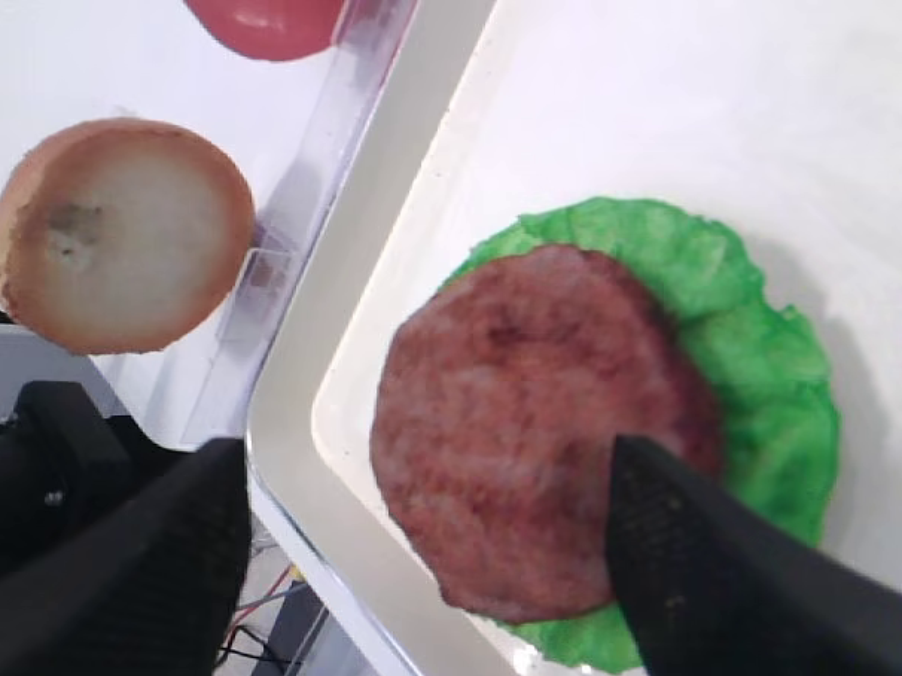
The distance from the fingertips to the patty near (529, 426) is 2.0 inches.
